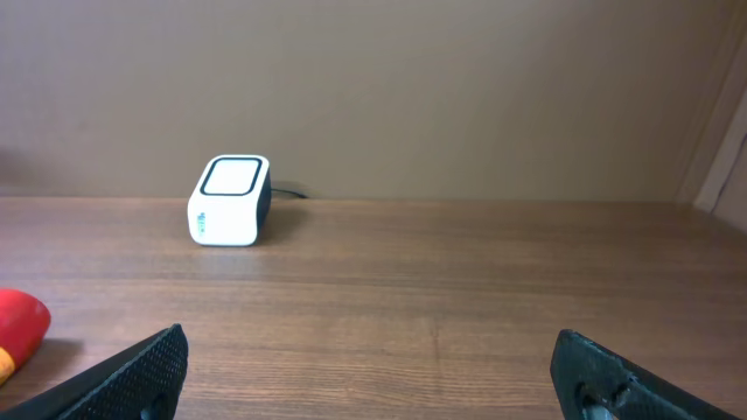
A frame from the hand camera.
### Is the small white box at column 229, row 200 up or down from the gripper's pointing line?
down

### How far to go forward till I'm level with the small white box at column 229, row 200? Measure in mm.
roughly 372mm

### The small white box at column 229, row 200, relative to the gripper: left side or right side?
left

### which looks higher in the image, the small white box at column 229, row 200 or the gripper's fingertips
the small white box at column 229, row 200

